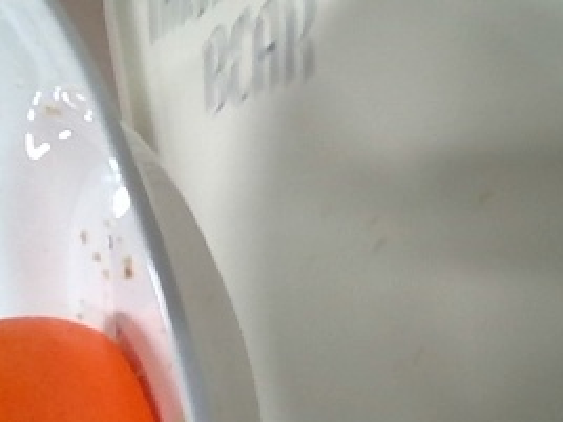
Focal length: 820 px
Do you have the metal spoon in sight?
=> No.
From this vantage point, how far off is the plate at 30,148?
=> I'd say 22.9 centimeters.
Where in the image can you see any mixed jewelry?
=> I'd need a view that shows the mixed jewelry, and this one doesn't.
